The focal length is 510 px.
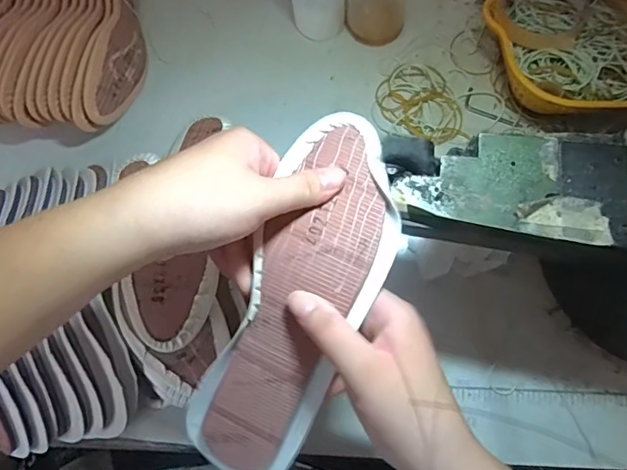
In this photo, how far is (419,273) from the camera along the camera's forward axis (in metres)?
0.49

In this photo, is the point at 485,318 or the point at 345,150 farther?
the point at 485,318

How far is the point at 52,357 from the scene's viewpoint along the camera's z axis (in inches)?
17.60

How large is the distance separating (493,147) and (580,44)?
224mm

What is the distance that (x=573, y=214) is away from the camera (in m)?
0.31

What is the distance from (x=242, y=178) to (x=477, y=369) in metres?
0.31

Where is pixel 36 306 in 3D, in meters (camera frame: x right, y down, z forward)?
(-0.126, 0.032, 0.244)

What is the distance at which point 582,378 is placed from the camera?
0.46 metres

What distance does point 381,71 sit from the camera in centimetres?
53.2

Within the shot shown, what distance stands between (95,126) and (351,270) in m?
0.33

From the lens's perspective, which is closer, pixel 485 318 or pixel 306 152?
pixel 306 152

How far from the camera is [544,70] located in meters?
0.46

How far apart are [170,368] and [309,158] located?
22.5 cm

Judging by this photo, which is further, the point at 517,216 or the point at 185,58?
the point at 185,58

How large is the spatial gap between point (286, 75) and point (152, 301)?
28.6 cm

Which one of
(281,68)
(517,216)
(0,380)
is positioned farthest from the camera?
(281,68)

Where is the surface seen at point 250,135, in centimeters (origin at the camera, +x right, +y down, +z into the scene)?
(-3.7, -5.9, 30.0)

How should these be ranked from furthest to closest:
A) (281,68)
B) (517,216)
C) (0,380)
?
(281,68) > (0,380) > (517,216)

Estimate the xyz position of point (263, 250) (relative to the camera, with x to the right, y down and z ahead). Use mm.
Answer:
(-30, 9, 316)

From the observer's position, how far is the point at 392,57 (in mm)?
533

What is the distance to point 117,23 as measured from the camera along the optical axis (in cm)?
49.5

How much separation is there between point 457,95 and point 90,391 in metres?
0.45

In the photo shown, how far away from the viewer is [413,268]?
19.60 inches
